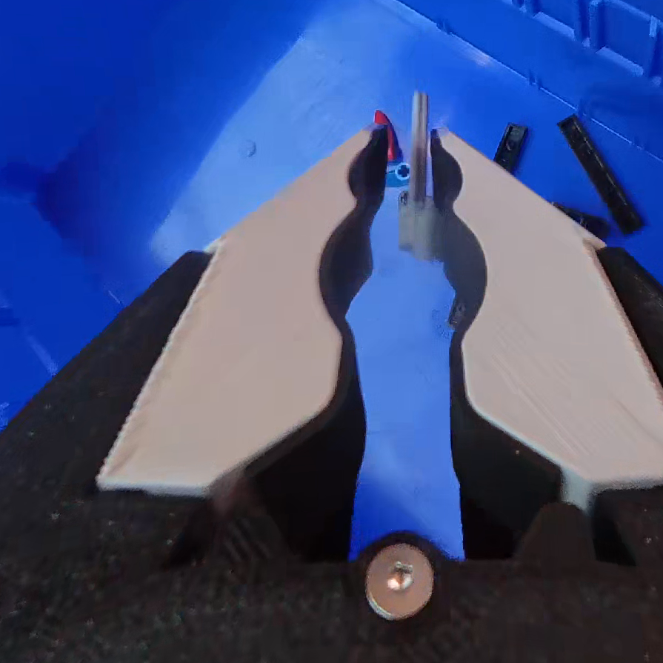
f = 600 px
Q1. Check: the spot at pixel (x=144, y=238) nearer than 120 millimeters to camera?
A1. no

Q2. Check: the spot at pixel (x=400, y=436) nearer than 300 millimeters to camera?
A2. yes

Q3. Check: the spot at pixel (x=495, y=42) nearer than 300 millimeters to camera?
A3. yes

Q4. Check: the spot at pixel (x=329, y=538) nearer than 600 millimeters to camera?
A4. yes

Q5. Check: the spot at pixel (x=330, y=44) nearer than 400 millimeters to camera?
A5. yes

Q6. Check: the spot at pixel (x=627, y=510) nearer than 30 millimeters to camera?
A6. no

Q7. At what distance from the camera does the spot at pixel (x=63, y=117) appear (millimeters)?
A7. 297

